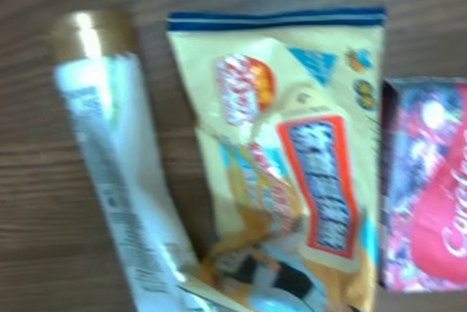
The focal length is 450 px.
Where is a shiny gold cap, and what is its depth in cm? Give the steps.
Pixel: (90, 33)
Opposite edges: (50, 39), (133, 27)
Size in the image = √((133 - 50)² + (39 - 27)²) = 84 px
Actual size ≈ 4.5 cm
Distance = focal length × actual size / size in the image = 450 × 4.5 / 84 = 24.1 cm
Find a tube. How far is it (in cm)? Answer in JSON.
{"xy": [99, 80], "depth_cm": 24.2}
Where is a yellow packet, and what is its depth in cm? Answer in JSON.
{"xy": [280, 69], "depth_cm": 25.6}
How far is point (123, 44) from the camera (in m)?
0.252
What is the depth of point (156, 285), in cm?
28.7
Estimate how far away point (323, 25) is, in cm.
27.8
